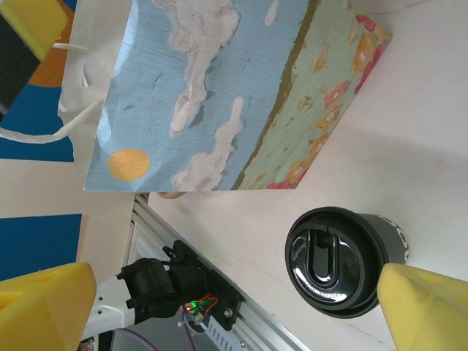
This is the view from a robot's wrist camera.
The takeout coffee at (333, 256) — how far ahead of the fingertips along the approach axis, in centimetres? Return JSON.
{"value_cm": 10.0}

